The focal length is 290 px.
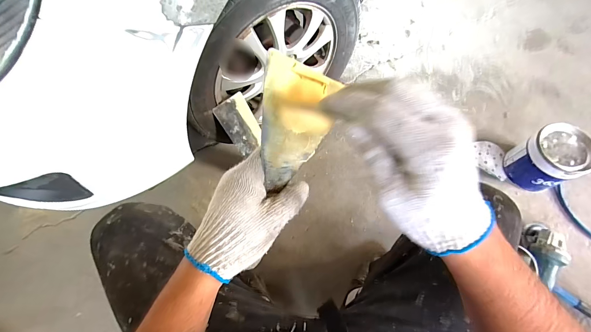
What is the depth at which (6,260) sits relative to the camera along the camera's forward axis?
88.6 cm

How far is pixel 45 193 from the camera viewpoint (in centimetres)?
55.2

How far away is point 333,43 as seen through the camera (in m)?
0.825

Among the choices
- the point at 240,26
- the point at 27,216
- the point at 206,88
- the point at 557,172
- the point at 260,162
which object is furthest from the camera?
the point at 27,216

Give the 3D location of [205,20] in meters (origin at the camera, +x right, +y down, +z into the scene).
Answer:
(-0.143, -0.229, 0.451)

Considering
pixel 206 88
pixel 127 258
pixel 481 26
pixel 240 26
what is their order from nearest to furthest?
pixel 127 258
pixel 240 26
pixel 206 88
pixel 481 26

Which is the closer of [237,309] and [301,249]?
[237,309]

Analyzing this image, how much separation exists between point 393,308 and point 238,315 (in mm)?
235

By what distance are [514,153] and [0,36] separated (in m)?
1.162

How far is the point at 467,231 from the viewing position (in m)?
0.201

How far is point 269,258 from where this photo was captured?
819 millimetres

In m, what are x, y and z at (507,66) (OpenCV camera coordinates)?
(0.810, -0.381, 1.090)

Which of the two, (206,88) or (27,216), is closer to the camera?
(206,88)

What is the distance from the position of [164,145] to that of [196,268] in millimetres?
533

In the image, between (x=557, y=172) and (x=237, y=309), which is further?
(x=557, y=172)

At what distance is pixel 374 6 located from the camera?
1268 mm

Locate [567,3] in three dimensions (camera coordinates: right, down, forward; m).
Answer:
(1.176, -0.702, 1.235)

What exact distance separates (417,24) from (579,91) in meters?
0.628

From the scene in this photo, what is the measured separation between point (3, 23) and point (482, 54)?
4.467 ft

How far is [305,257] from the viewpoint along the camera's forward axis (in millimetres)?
827

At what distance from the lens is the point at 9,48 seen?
1.117 ft

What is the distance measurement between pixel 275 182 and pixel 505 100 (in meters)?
1.094

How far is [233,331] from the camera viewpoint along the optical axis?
42.2 centimetres
